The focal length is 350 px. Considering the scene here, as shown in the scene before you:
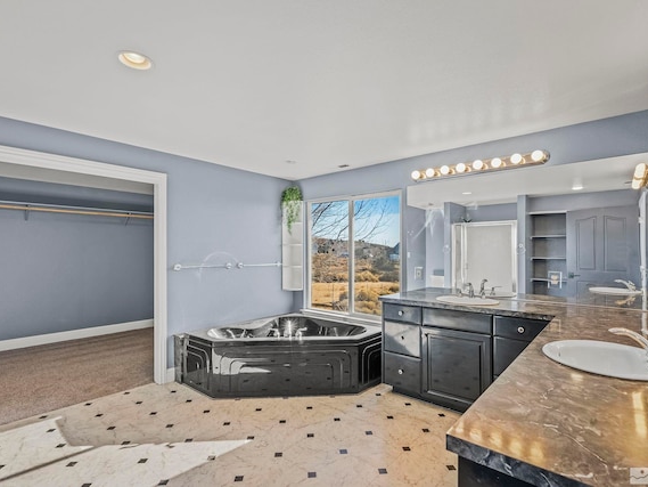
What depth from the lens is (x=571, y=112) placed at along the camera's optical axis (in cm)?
248

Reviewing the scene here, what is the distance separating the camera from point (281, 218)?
484 cm

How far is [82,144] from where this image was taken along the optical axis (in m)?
3.12

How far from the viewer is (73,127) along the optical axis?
9.65 ft

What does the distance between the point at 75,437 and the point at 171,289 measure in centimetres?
147

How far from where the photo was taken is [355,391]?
3267 millimetres

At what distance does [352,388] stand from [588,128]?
2.97 m

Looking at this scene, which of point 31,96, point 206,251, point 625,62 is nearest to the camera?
point 625,62

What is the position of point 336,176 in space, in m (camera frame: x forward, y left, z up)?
(4.46, -0.17, 0.87)

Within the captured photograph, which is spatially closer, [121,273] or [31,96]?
[31,96]

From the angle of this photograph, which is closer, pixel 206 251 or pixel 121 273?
pixel 206 251

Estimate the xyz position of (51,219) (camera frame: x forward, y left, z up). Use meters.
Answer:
(5.19, 3.98, 0.35)

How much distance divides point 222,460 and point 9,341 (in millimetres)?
4332

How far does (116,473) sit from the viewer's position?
2.15 meters

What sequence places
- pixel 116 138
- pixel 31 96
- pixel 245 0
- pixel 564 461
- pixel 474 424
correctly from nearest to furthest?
pixel 564 461 → pixel 474 424 → pixel 245 0 → pixel 31 96 → pixel 116 138

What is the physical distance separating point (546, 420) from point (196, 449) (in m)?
2.29

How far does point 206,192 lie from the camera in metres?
4.02

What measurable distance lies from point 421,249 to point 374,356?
3.96 ft

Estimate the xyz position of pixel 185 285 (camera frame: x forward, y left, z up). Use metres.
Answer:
(3.82, 1.51, -0.46)

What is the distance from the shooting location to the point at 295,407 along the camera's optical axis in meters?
3.02

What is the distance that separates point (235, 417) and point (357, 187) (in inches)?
110

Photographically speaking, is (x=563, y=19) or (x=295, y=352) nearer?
(x=563, y=19)

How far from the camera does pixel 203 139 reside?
3.24 m
